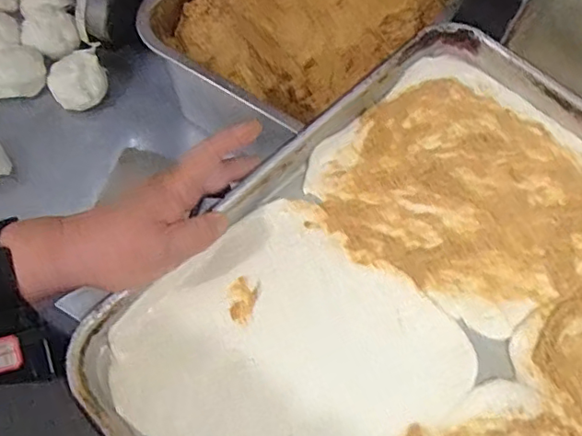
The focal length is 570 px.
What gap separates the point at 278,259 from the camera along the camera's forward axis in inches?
15.57

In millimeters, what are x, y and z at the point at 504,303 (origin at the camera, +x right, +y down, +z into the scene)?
(145, 58, 393)

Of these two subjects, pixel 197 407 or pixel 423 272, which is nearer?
pixel 197 407

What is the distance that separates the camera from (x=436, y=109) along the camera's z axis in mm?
459

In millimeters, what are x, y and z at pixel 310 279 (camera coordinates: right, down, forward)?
(13, 42, 392)

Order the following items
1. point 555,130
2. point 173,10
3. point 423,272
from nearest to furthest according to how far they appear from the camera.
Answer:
1. point 423,272
2. point 555,130
3. point 173,10

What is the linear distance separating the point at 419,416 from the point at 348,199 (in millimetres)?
154

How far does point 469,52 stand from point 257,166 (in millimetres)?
211

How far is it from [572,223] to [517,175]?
0.169 ft

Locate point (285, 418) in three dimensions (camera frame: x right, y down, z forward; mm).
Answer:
(-3, 125, 358)

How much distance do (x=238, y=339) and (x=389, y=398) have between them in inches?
4.08

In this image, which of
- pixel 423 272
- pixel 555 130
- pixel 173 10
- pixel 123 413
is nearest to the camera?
pixel 123 413

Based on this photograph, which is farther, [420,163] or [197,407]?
[420,163]

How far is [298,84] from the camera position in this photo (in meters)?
0.621

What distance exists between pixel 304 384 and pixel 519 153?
0.245 m

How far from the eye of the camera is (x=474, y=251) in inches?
16.02

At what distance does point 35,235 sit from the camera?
1.142 ft

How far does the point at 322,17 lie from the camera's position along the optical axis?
62.2cm

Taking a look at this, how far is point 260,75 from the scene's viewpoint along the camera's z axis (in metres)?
0.610

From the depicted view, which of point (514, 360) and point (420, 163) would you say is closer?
point (514, 360)

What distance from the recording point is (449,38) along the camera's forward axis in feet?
1.552

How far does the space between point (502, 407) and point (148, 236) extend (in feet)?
0.800

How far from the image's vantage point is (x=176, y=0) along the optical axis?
1.946 ft
